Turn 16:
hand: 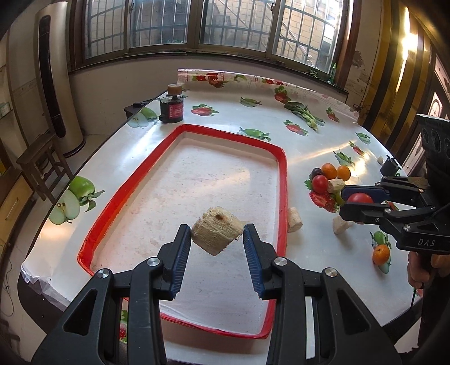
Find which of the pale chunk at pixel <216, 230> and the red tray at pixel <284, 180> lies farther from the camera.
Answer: red tray
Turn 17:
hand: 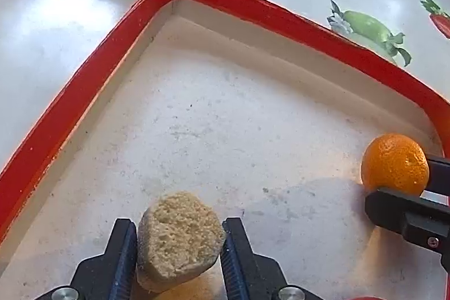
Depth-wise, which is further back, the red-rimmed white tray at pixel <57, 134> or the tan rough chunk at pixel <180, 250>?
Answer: red-rimmed white tray
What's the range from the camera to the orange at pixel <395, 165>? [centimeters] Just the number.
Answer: 13.4
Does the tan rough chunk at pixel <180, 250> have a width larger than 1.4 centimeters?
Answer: yes
